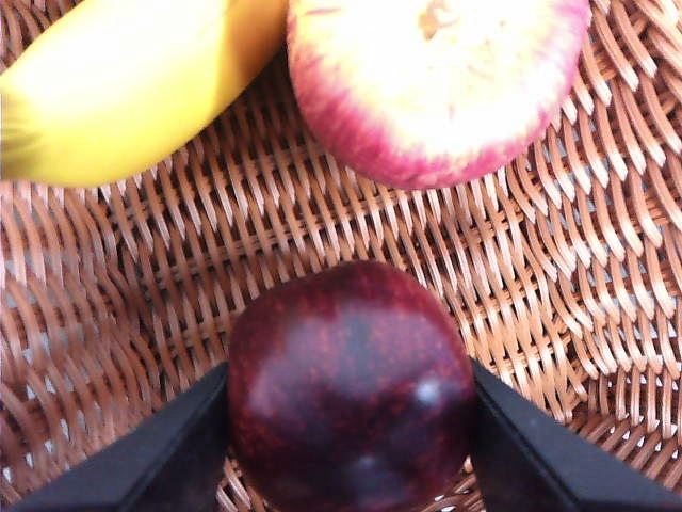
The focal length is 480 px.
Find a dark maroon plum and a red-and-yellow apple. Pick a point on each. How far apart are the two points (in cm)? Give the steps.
Dark maroon plum: pixel (352, 396), depth ≈ 9.1 cm
Red-and-yellow apple: pixel (437, 86), depth ≈ 10.0 cm
Offset in the image plane ≈ 6.4 cm
Depth offset = 10.0 - 9.1 = 0.9 cm
Distance = √(offset in the image plane² + depth offset²) = √(6.4² + 0.9²) = 6.5 cm
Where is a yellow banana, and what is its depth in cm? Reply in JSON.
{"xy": [118, 86], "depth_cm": 10.4}
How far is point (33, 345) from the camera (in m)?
0.118
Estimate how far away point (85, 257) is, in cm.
14.1
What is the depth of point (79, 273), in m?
0.137
